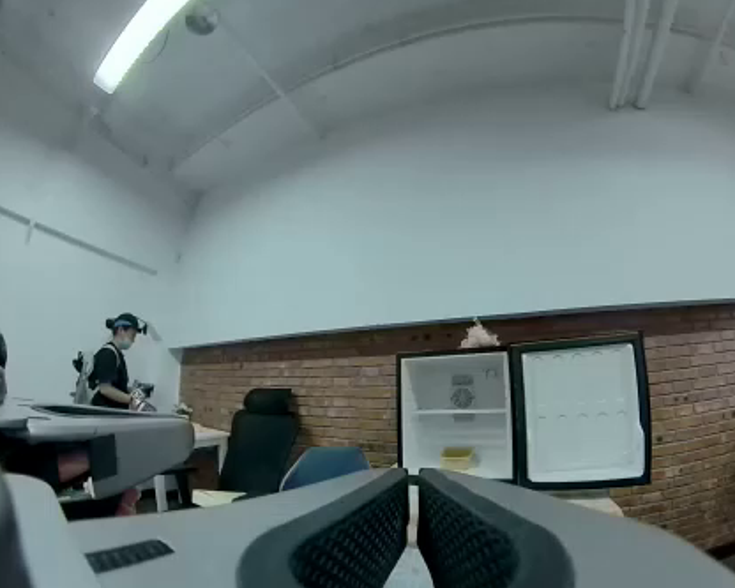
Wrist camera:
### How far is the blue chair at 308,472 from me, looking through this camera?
That's 43.8 inches.

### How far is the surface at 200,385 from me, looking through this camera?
That's 88.4 inches.

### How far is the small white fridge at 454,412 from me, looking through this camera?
That's 39.1 inches.

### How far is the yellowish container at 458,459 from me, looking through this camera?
That's 34.6 inches.

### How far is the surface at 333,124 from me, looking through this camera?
That's 85.7 inches.

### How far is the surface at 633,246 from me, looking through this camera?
That's 36.8 inches.

